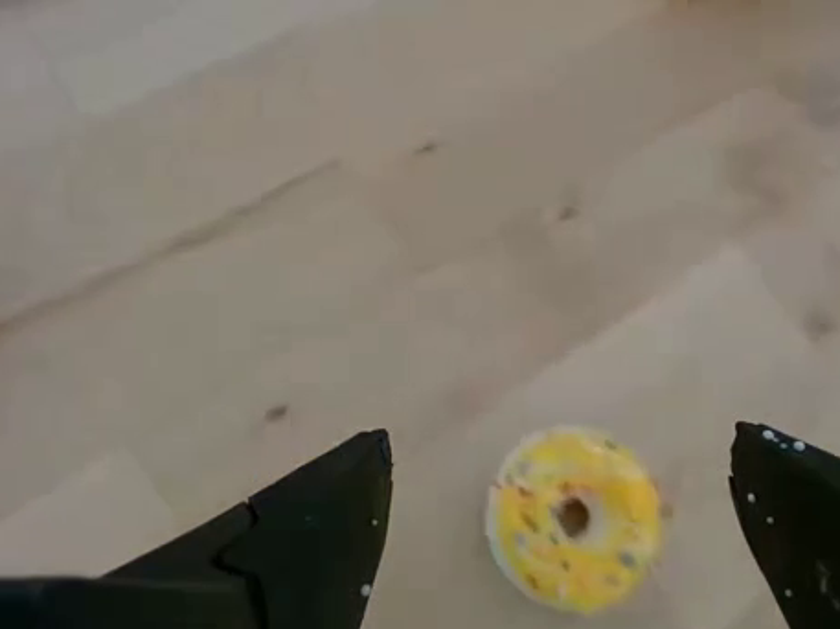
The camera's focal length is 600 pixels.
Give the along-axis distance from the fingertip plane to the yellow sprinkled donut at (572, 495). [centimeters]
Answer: Roughly 4.7 centimeters
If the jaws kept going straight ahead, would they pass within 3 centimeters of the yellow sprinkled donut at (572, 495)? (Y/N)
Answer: N
